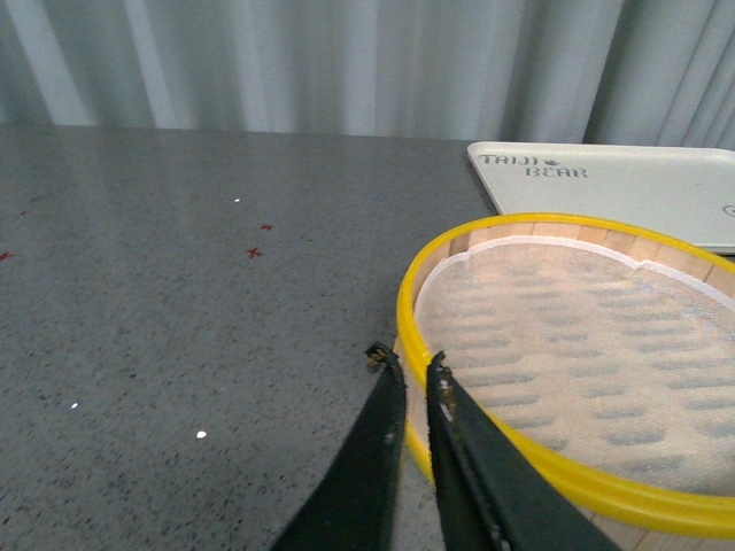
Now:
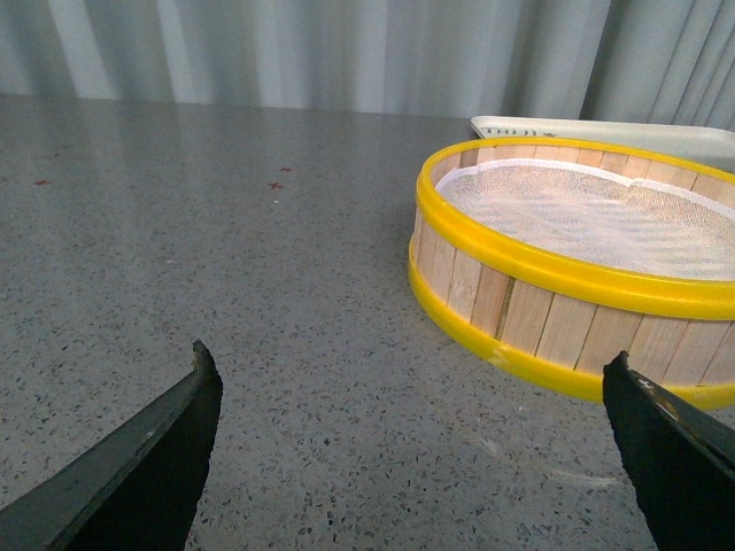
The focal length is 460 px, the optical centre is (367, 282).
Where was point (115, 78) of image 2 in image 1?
[91, 104]
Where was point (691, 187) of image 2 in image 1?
[705, 278]
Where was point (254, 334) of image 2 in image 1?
[218, 491]
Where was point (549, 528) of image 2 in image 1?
out of view
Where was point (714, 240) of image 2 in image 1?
[729, 347]
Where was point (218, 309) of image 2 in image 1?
[181, 451]
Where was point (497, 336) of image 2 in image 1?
hidden
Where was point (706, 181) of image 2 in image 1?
[721, 276]
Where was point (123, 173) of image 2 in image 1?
[92, 239]
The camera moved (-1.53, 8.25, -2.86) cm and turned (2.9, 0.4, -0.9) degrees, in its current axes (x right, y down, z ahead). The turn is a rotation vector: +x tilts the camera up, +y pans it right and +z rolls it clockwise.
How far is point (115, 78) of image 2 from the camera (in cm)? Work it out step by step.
In image 1: (91, 104)
Lens distortion: small
With the camera's turn undone = (91, 104) rotated by (-2.9, -0.4, 0.9) degrees = (94, 125)
Disparity in y = 125 - 78 = 47 px
Pixels from centre = 125 - 282 = -157 px
Depth = (focal length × move down - pixels from centre × move ahead) / disparity = (460 × 8.25 - (-157) × (-2.86)) / 47 = (3795 - 449.02) / 47 = 3345.98 / 47 = 71.2 cm
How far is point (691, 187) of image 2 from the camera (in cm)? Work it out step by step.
In image 1: (705, 278)
Lens distortion: small
With the camera's turn undone = (705, 278) rotated by (-2.9, -0.4, 0.9) degrees = (700, 307)
Disparity in y = 307 - 187 = 120 px
Pixels from centre = 307 - 282 = 25 px
Depth = (focal length × move down - pixels from centre × move ahead) / disparity = (460 × 8.25 - 25 × (-2.86)) / 120 = (3795 - (-71.5)) / 120 = 3866.5 / 120 = 32.2 cm
